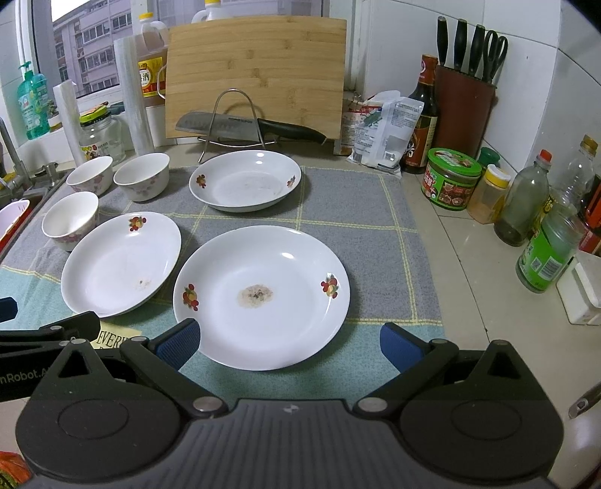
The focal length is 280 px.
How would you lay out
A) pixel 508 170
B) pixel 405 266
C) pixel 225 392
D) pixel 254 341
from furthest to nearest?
pixel 508 170, pixel 405 266, pixel 254 341, pixel 225 392

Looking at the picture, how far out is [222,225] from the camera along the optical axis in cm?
38.9

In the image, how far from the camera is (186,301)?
0.273 meters

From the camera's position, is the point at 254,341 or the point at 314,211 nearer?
the point at 254,341

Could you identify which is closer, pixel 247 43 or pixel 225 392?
pixel 225 392

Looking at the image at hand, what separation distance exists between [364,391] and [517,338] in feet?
0.731

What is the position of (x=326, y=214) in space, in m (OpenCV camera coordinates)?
(0.053, -0.062, 0.407)

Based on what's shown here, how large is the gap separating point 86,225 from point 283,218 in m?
0.298

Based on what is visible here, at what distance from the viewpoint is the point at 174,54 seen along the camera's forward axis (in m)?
0.416

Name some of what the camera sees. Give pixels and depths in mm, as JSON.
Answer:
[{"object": "knife block", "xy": [465, 105], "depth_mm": 389}]

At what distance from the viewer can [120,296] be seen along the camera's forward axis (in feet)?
0.959

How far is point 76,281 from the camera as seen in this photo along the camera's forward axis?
0.948 feet

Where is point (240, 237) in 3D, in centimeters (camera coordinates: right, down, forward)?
(-6.0, -2.3, 33.0)

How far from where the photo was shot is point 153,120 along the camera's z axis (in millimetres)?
554

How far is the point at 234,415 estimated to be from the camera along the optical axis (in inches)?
2.05

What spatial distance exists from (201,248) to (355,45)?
580 millimetres

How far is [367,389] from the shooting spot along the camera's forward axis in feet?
0.763

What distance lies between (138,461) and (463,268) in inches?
15.99
